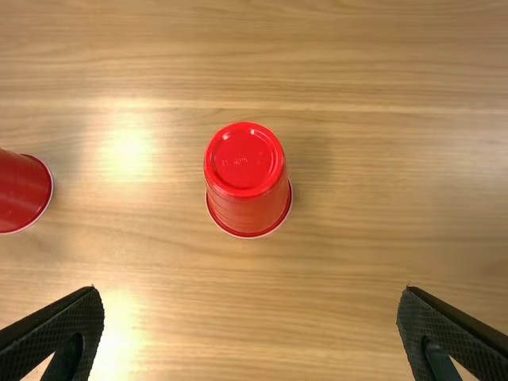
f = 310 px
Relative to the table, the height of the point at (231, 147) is eleven centimetres.
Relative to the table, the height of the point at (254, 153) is eleven centimetres.
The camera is thirty-four centimetres above the table.
